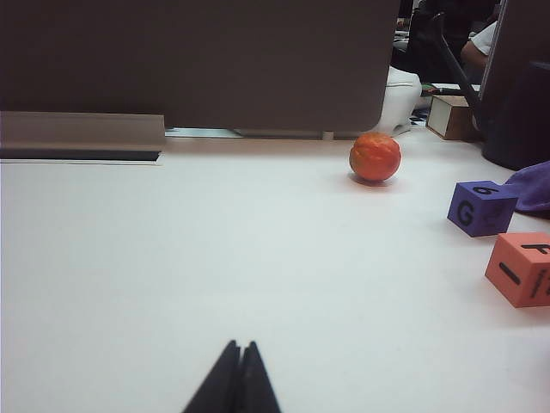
Input: To slide the blue block near 482,208 toward the orange ball, which way do I push it, right or left, from the camera's view?
Output: left
Input: Starting at the camera, which would the arm touch after the shorter straight move, the orange-red cube near 518,268 or the orange ball?
Output: the orange-red cube
Input: Tracing a straight line with your finger from the orange-red cube near 518,268 toward the orange ball, do you move left or right?
Output: left
Input: Would `dist(the orange-red cube near 518,268) > dist(the orange ball)` evaluate to true, with dist measured from the camera?
Output: no
